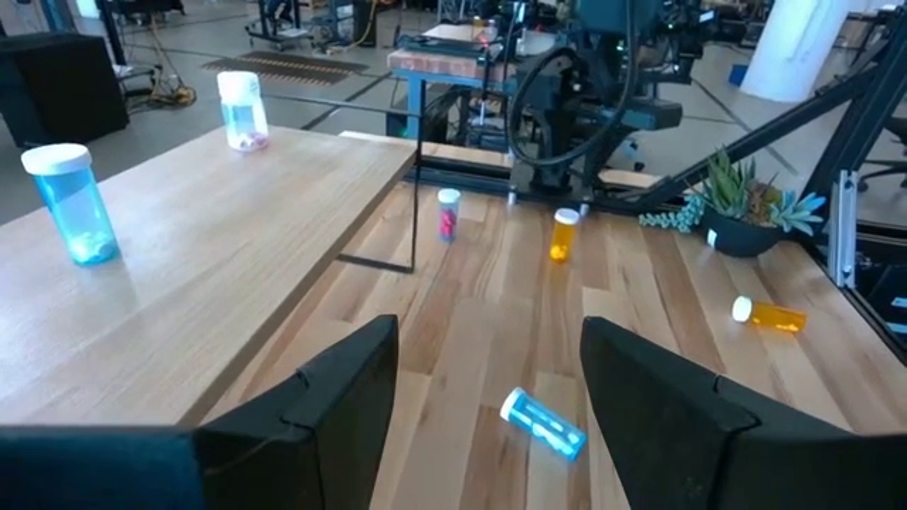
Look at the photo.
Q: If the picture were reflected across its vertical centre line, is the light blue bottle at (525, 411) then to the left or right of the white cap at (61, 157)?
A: Left
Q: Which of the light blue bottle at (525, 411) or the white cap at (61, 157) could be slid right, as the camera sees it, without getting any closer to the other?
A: The light blue bottle
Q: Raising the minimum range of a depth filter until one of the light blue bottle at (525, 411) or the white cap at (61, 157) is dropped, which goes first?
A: The white cap
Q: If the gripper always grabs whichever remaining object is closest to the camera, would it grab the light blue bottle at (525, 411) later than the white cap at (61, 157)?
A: Yes
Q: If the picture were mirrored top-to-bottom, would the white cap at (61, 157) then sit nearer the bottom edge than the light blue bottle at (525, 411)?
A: Yes
